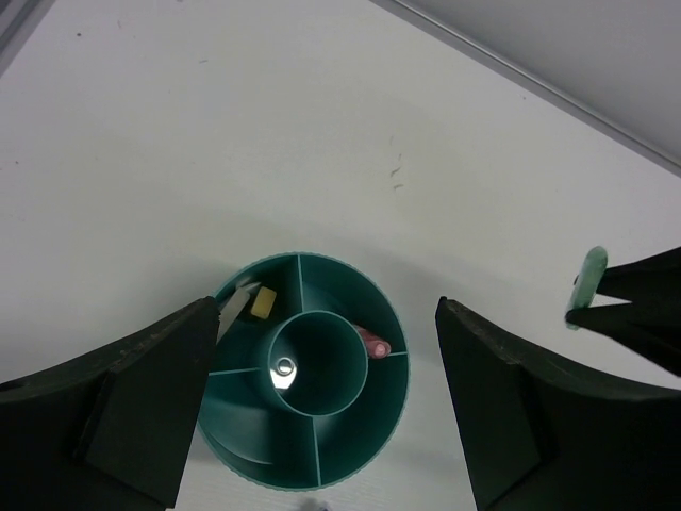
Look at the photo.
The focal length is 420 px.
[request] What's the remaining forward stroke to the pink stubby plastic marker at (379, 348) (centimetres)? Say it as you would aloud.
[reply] Five centimetres.
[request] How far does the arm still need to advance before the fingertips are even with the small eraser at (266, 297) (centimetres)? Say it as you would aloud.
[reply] Nine centimetres.
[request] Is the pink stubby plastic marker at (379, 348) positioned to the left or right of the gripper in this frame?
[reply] Right.
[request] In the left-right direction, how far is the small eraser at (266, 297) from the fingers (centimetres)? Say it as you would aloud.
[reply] Five centimetres to the left.
